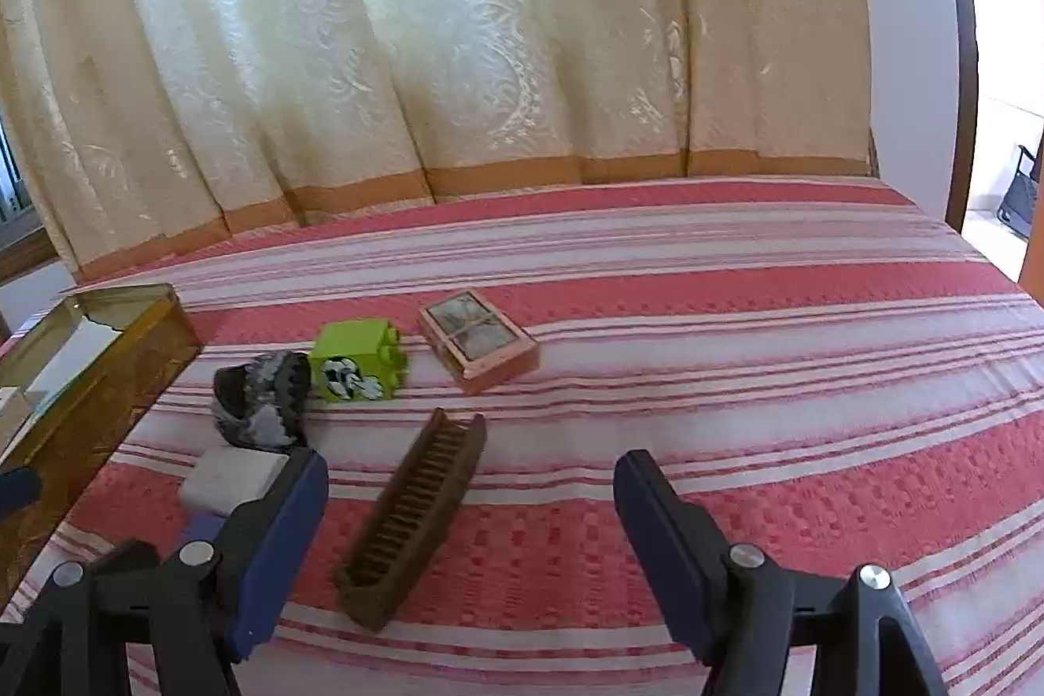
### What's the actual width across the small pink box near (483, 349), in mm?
42

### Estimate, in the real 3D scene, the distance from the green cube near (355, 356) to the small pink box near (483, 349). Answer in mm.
63

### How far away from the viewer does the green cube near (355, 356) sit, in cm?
23.0

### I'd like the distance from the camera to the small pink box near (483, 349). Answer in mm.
239

